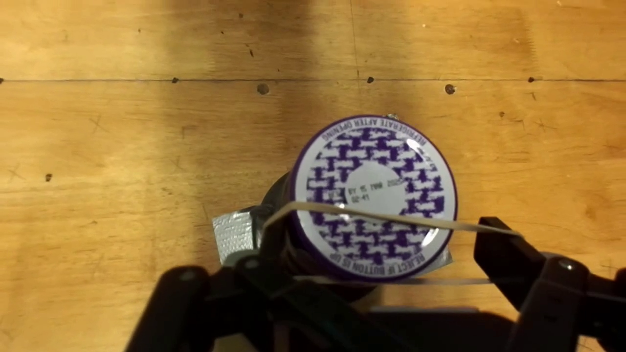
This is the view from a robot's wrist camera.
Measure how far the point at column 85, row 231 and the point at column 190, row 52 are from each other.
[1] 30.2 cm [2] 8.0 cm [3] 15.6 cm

[3]

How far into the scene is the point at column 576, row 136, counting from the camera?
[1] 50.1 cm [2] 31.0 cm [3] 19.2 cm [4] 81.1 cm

[2]

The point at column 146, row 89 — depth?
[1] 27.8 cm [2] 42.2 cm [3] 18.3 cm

[1]

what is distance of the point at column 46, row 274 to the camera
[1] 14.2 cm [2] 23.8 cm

[2]

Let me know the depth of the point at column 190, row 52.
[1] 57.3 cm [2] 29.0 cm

[2]

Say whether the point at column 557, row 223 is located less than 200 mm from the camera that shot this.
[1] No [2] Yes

[1]

